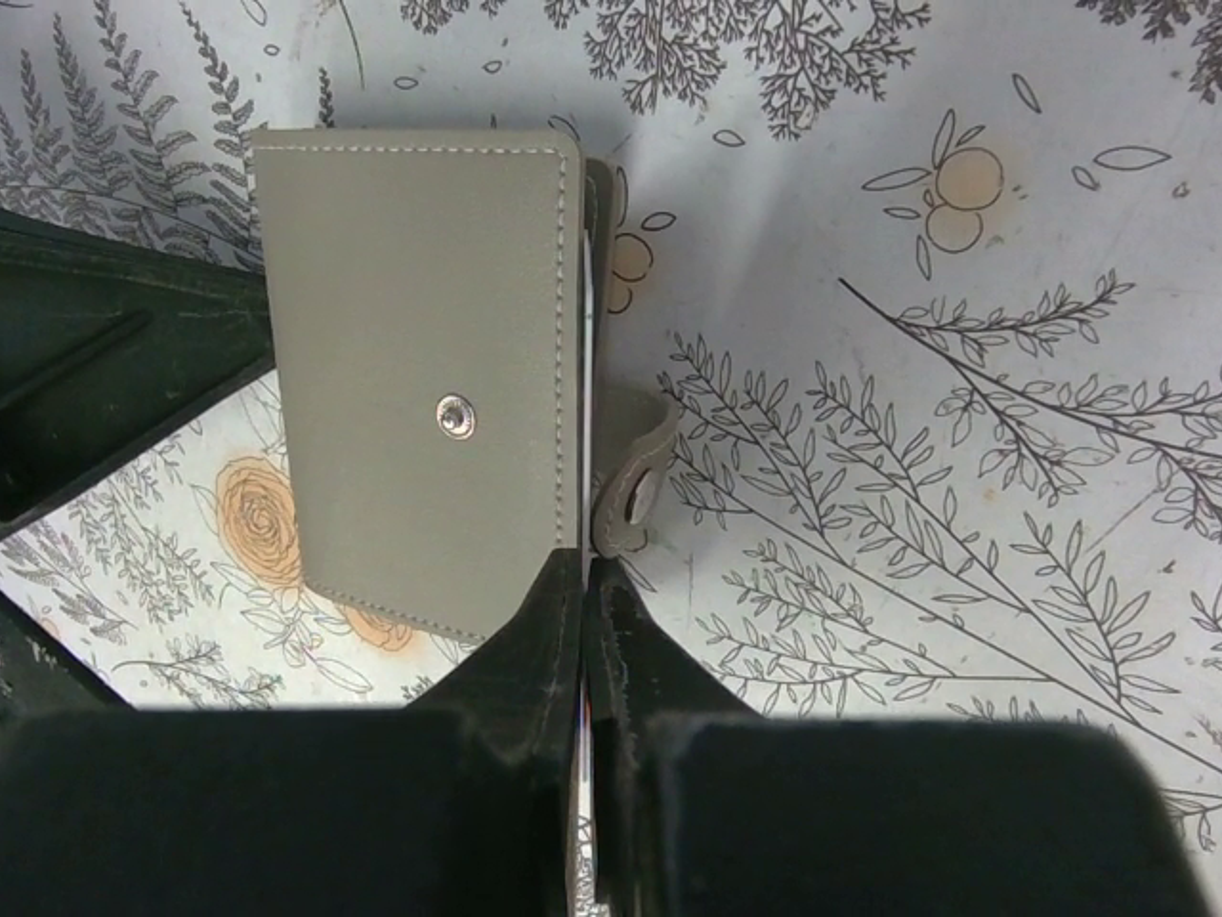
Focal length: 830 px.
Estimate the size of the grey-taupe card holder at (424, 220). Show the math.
Physical span ≈ 10.0 cm
Opposite edges: (419, 131), (422, 626)
Span in the image = sqrt((422 - 419)^2 + (626 - 131)^2) = 495 px
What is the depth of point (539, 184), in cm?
13.5
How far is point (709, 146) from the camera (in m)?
0.148
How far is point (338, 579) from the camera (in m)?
0.187
